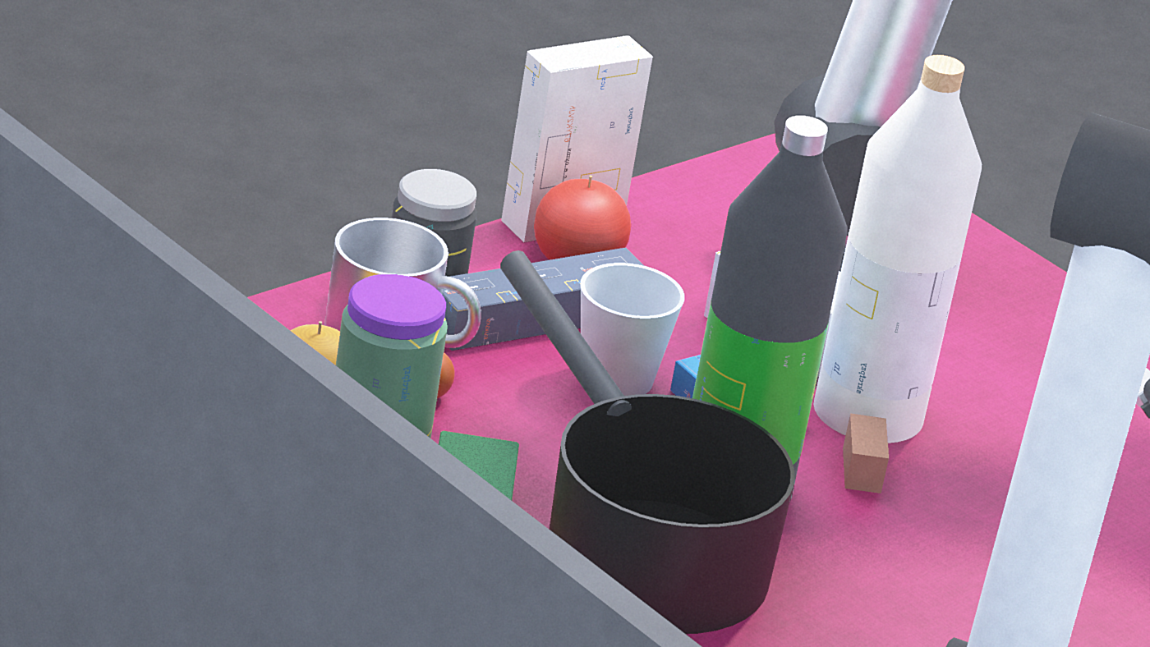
Along the camera's viewing axis, the bottle @ [902, 259] is 2.8m out.
The cup @ [629, 321] has a depth from the camera of 2.9m.
Comparing point [629, 362] and point [9, 304], the smaller distance from the camera belongs to point [9, 304].
The bottle @ [902, 259] lies at a distance from the box @ [575, 122] of about 0.4m.
In the comparison between the box @ [575, 122] and point [252, 517], the closer to the camera is point [252, 517].
Between point [42, 448] and point [538, 119], the one that comes first in depth is point [42, 448].
